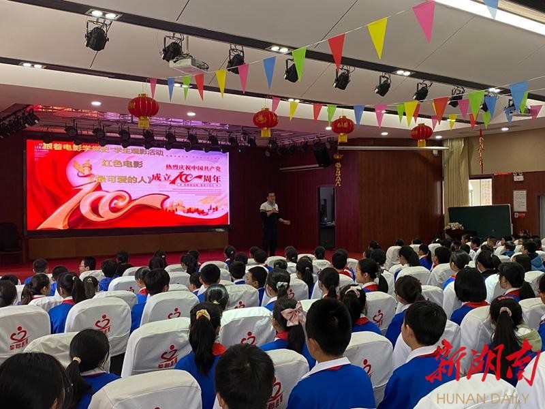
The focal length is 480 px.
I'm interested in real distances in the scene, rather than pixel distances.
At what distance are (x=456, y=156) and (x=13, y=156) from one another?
10.9 metres

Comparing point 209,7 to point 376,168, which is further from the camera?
point 376,168

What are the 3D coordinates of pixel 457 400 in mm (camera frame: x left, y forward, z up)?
(-510, 1323, -540)

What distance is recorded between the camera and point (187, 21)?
200 inches

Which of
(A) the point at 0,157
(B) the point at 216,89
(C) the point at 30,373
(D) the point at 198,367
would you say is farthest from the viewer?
(A) the point at 0,157

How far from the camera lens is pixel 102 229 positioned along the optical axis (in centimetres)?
1140

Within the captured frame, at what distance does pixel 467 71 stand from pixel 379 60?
160 cm

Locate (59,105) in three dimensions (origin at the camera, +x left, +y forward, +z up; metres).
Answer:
(3.43, 7.73, 1.60)

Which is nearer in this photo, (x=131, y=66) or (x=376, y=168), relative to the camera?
(x=131, y=66)

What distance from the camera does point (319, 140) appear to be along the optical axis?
1243 cm

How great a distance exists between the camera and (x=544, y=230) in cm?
1135

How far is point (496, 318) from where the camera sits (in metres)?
2.45

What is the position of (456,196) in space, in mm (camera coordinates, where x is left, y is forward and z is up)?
(-4953, 12898, 211)

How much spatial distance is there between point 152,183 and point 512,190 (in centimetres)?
887

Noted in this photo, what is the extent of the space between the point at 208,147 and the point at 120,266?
6431mm

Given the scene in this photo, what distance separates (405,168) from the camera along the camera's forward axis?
1277 cm

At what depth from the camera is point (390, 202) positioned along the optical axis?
1260 centimetres

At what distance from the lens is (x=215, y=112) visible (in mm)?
8609

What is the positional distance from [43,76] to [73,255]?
17.8 feet

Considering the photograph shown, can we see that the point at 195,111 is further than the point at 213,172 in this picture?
No

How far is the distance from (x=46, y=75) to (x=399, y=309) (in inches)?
233

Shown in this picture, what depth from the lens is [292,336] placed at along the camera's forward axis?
2.32 metres

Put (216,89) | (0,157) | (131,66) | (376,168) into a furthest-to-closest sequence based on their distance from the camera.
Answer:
(376,168) → (0,157) → (216,89) → (131,66)
